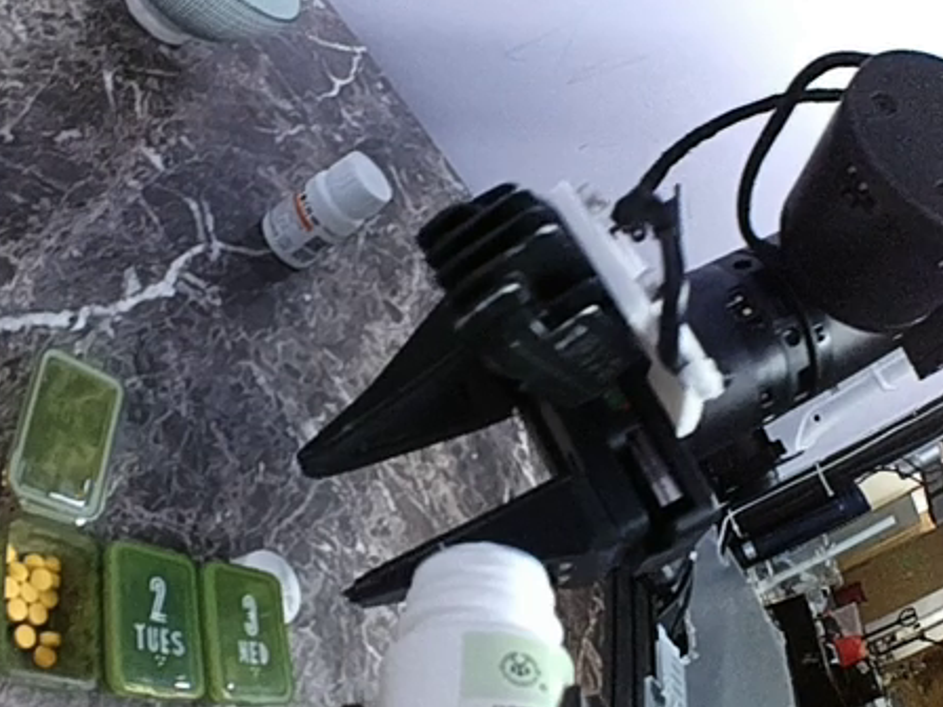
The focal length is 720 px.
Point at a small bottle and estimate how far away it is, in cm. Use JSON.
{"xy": [344, 196], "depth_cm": 31.9}
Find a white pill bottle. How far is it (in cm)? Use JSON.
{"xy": [476, 672], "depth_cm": 8.6}
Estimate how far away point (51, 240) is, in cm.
21.9
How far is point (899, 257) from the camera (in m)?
0.152
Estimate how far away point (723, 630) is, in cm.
67.1
